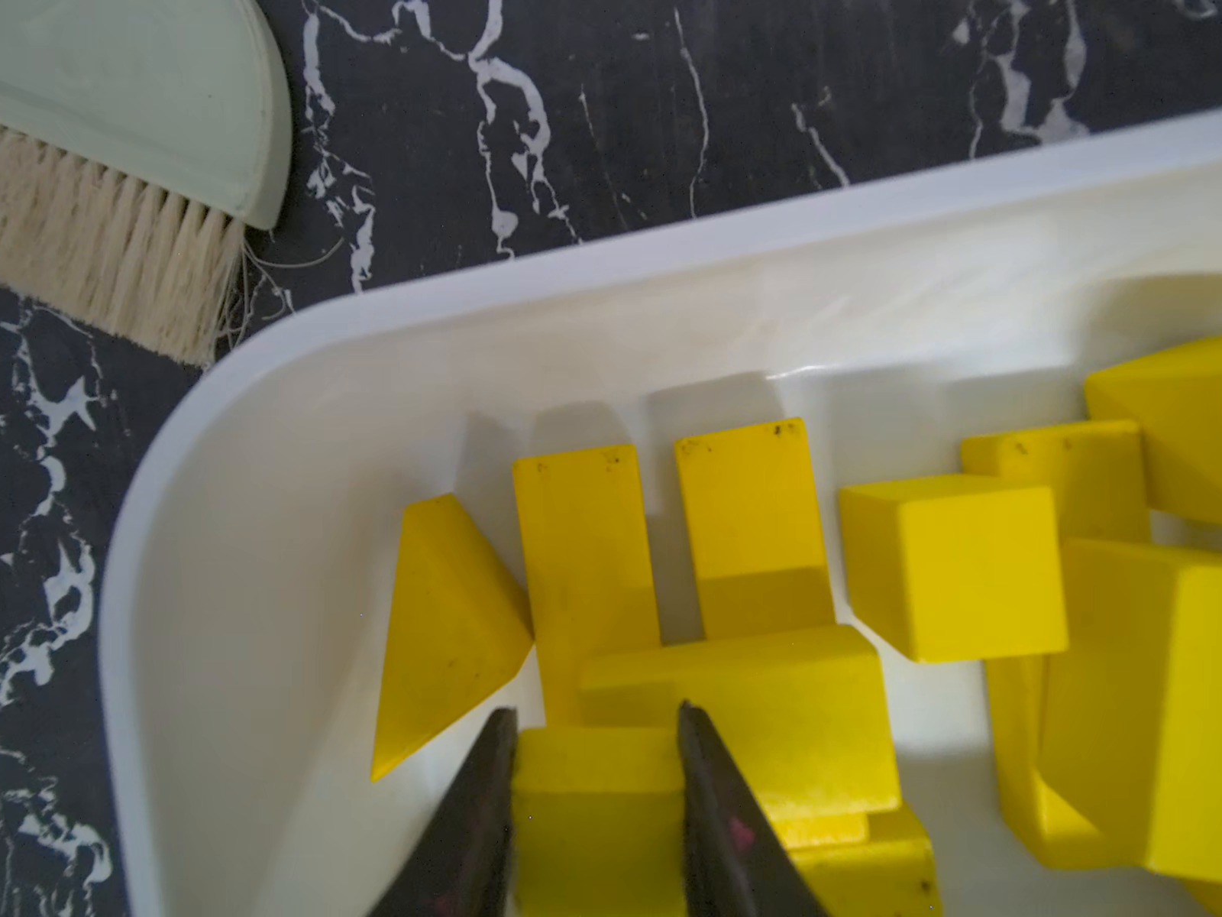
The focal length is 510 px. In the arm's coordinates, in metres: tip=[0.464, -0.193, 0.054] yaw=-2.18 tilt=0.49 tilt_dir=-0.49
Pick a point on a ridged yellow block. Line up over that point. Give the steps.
Ridged yellow block: pixel (579, 491)
Going straight down, the gripper lands at: (602, 738)
Offset right in the picture ~ -0.007 m
Offset up in the picture ~ 0.041 m
Picture right, in the arm's axes = (cos(yaw), sin(yaw)) = (cos(-2.18), sin(-2.18)) = (-0.572, -0.820)
Picture up, in the arm's axes = (-sin(yaw), cos(yaw)) = (0.820, -0.572)
Move = offset right * picture right + offset up * picture up = -0.007 * (-0.572, -0.820) + 0.041 * (0.820, -0.572) = (0.038, -0.018) m
Goal = tip + move = (0.464, -0.193) + (0.038, -0.018) = (0.502, -0.211) m
Distance to move = sqrt(0.038**2 + (-0.018)**2) = 0.042 m
Lined up to begin with (within 0.02 m)? 0.042 >= 0.02, so no
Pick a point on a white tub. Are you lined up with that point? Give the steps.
White tub: pixel (1062, 243)
Going straight down, the gripper lands at: (602, 738)
Offset right in the picture ~ 0.069 m
Offset up in the picture ~ 0.078 m
Picture right, in the arm's axes = (cos(yaw), sin(yaw)) = (cos(-2.18), sin(-2.18)) = (-0.572, -0.820)
Picture up, in the arm's axes = (-sin(yaw), cos(yaw)) = (0.820, -0.572)
Move = offset right * picture right + offset up * picture up = 0.069 * (-0.572, -0.820) + 0.078 * (0.820, -0.572) = (0.024, -0.101) m
Goal = tip + move = (0.464, -0.193) + (0.024, -0.101) = (0.488, -0.294) m
Distance to move = sqrt(0.024**2 + (-0.101)**2) = 0.104 m
Lined up (within 0.02 m)? 0.104 >= 0.02, so no
